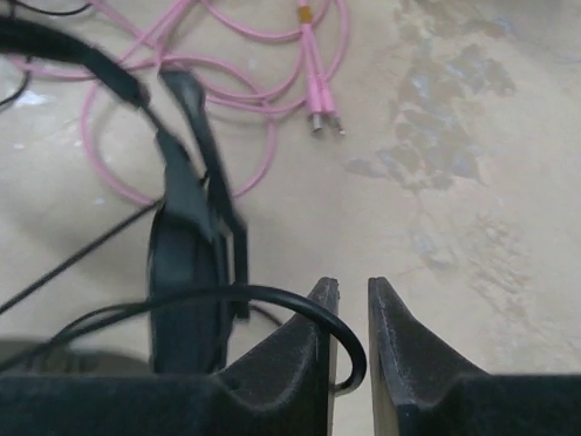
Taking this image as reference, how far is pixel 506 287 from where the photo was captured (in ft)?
1.354

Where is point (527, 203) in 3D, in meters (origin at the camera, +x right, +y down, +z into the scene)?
(0.208, -0.013, 0.423)

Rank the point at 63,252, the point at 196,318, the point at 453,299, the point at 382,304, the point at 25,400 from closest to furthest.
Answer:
the point at 25,400, the point at 382,304, the point at 196,318, the point at 63,252, the point at 453,299

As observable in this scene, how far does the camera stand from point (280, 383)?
7.4cm

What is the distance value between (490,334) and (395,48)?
9.95 inches

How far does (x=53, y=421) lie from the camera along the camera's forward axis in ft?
0.114

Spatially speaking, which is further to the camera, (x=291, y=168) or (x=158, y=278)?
(x=291, y=168)

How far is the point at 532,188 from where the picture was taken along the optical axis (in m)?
0.425

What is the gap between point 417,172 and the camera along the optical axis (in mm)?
413

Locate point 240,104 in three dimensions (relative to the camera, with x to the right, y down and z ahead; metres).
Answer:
(-0.036, -0.086, 0.399)

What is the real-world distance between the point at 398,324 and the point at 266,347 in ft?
0.091

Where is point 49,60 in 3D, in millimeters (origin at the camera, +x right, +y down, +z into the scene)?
(-94, -62, 216)

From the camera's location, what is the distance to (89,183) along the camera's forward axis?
38.2 cm

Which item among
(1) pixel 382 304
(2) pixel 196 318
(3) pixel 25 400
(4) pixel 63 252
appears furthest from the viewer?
(4) pixel 63 252

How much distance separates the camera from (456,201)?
1.361ft

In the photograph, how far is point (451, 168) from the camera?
417 millimetres

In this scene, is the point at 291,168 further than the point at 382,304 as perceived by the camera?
Yes

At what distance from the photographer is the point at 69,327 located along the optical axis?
1.154 feet

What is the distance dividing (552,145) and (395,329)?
406 mm

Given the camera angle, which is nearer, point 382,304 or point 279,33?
point 382,304

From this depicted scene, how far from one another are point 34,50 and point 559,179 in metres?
0.403

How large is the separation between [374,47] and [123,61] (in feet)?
0.635

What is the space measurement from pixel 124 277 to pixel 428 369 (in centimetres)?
33.1
